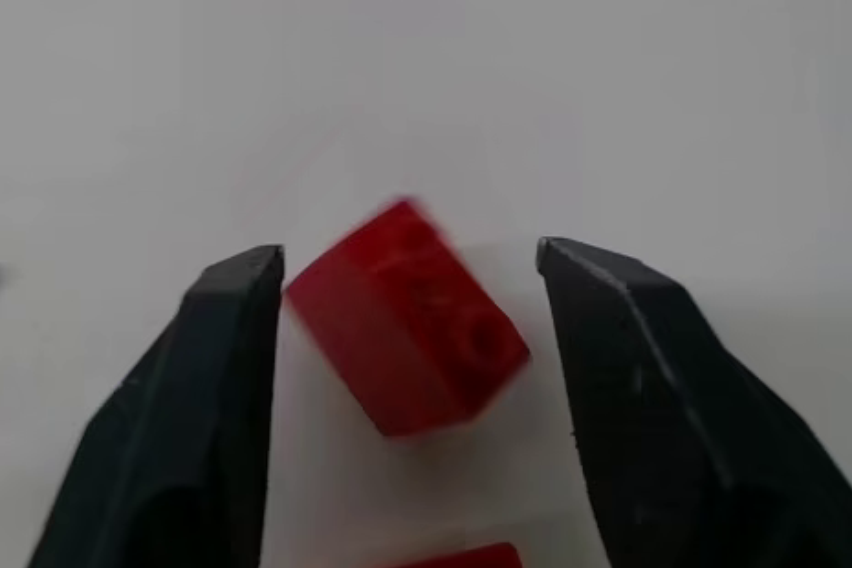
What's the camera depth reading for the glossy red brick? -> About 9.6 cm.
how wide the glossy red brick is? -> Maybe 2.5 cm.
